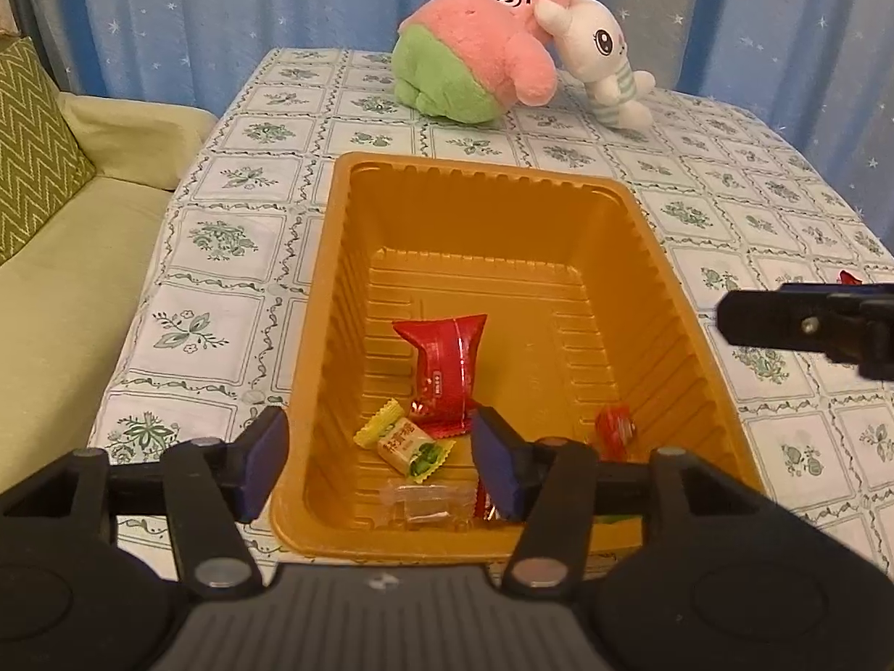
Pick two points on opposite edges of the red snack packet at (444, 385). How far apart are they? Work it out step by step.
Real span ≈ 6.3 cm
Edges: (439, 319), (448, 436)
Span in the image = √((448 − 439)² + (436 − 319)²) = 117 px
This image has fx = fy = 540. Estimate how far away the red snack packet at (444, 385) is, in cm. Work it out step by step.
Distance = focal length × real span ÷ span in the image = 540 × 6.3 ÷ 117 = 29.1 cm
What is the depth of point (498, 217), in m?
0.379
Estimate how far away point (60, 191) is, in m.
0.961
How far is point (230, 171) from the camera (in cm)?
45.6
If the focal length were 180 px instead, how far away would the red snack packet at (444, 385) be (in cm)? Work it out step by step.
Distance = focal length × real span ÷ span in the image = 180 × 6.3 ÷ 117 = 9.7 cm
